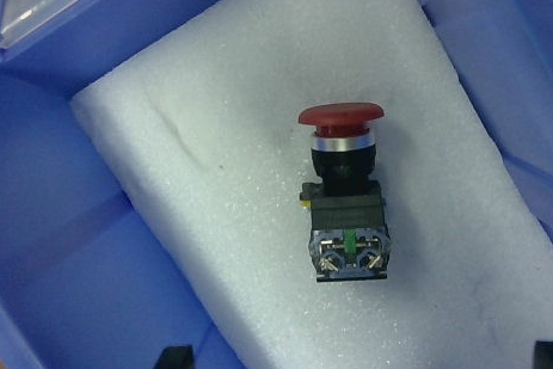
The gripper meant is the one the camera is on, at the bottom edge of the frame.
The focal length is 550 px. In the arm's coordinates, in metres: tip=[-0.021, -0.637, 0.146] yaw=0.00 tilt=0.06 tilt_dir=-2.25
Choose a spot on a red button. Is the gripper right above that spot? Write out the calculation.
Red button: pixel (338, 120)
Where the gripper would land: (351, 258)
Offset right in the picture ≈ -0.005 m
Offset up in the picture ≈ 0.062 m
Picture right, in the arm's axes = (cos(yaw), sin(yaw)) = (cos(0.00), sin(0.00)) = (1.000, 0.000)
Picture up, in the arm's axes = (-sin(yaw), cos(yaw)) = (0.000, 1.000)
Move = offset right × picture right + offset up × picture up = -0.005 × (1.000, 0.000) + 0.062 × (0.000, 1.000) = (-0.005, 0.062) m
Target = tip + move = (-0.021, -0.637) + (-0.005, 0.062) = (-0.026, -0.575) m
Distance to move = √((-0.005)² + 0.062²) = 0.062 m
Lined up (within 0.02 m)? 0.062 ≥ 0.02, so no
